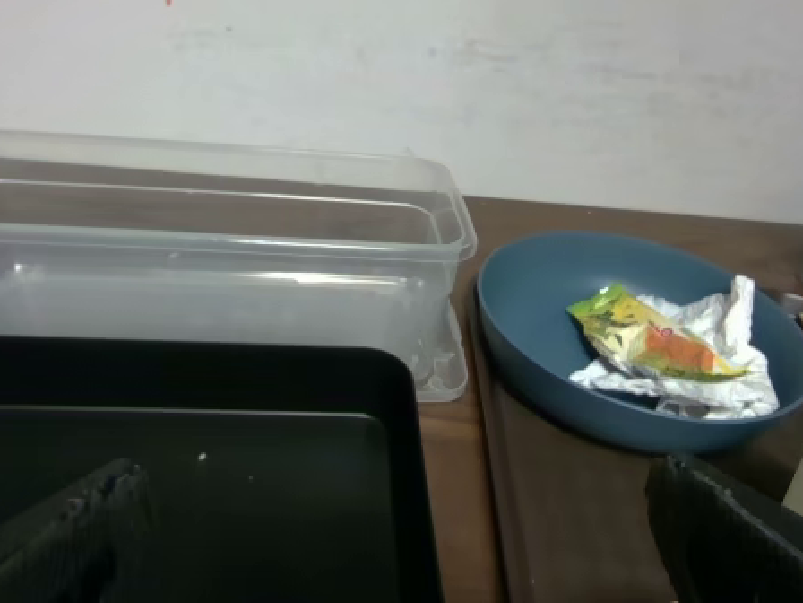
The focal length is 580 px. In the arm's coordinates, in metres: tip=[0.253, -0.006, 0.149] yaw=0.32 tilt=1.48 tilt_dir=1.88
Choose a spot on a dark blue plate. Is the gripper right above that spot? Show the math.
Dark blue plate: pixel (545, 271)
Going straight down, the gripper lands: below the picture
Gap right in the picture ≈ 0.125 m
Gap up in the picture ≈ 0.310 m
Picture right, in the arm's axes = (cos(yaw), sin(yaw)) = (cos(0.32), sin(0.32)) = (0.949, 0.315)
Picture up, in the arm's axes = (-sin(yaw), cos(yaw)) = (-0.315, 0.949)
Move = gap right · picture right + gap up · picture up = 0.125 · (0.949, 0.315) + 0.310 · (-0.315, 0.949) = (0.021, 0.334) m
Target = tip + move = (0.253, -0.006) + (0.021, 0.334) = (0.274, 0.328) m
Length of the move = √(0.021² + 0.334²) = 0.335 m
Lined up (within 0.02 m)? 0.335 ≥ 0.02, so no
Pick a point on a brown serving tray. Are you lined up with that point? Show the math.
Brown serving tray: pixel (578, 546)
Going straight down, the gripper lands: below the picture
Gap right in the picture ≈ 0.104 m
Gap up in the picture ≈ 0.103 m
Picture right, in the arm's axes = (cos(yaw), sin(yaw)) = (cos(0.32), sin(0.32)) = (0.949, 0.315)
Picture up, in the arm's axes = (-sin(yaw), cos(yaw)) = (-0.315, 0.949)
Move = gap right · picture right + gap up · picture up = 0.104 · (0.949, 0.315) + 0.103 · (-0.315, 0.949) = (0.066, 0.131) m
Target = tip + move = (0.253, -0.006) + (0.066, 0.131) = (0.319, 0.125) m
Length of the move = √(0.066² + 0.131²) = 0.147 m
Lined up (within 0.02 m)? 0.147 ≥ 0.02, so no
